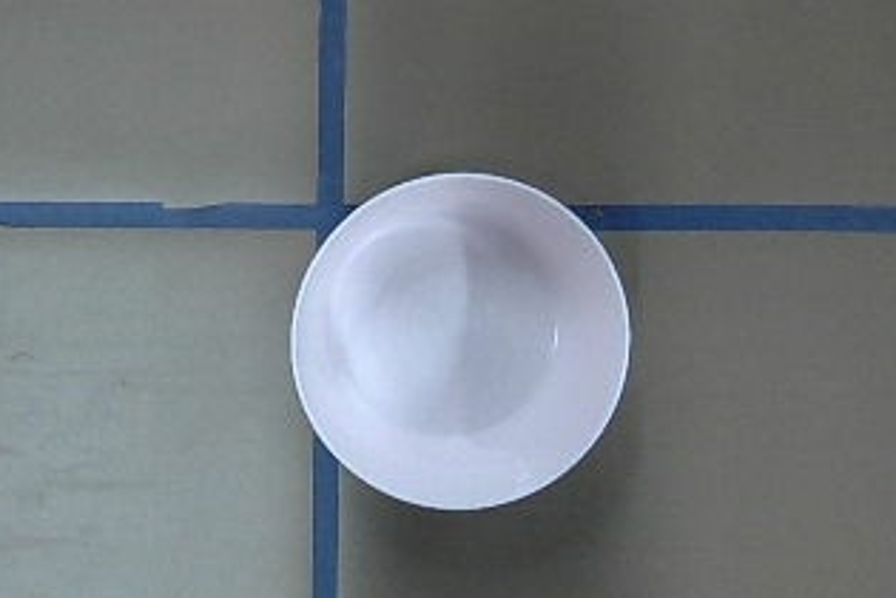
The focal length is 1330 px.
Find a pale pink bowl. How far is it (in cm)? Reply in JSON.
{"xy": [462, 343], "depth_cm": 51.0}
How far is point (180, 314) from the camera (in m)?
0.512
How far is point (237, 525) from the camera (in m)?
0.524
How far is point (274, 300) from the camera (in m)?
0.511
